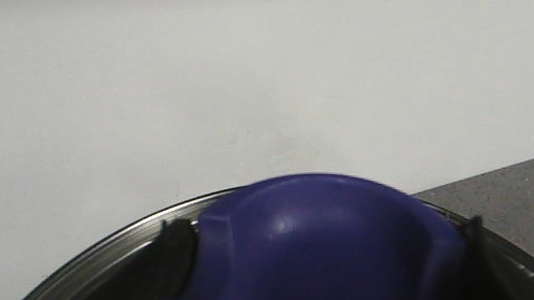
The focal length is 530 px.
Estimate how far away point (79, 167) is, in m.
0.372
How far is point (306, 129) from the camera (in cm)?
45.3
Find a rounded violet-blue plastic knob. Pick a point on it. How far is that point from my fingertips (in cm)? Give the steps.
Where the fingertips would meet: pixel (322, 259), depth ≈ 11.6 cm
Rounded violet-blue plastic knob: pixel (322, 286), depth ≈ 11.3 cm
Ahead = object depth - fingertip depth = 11.3 - 11.6 = -0.3 cm
Right of the fingertips ≈ 0.0 cm
Down from the fingertips ≈ 0.5 cm
Distance = sqrt(ahead^2 + right^2 + down^2) = sqrt((-0.3)^2 + 0.0^2 + 0.5^2) = 0.6 cm
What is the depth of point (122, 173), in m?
0.389
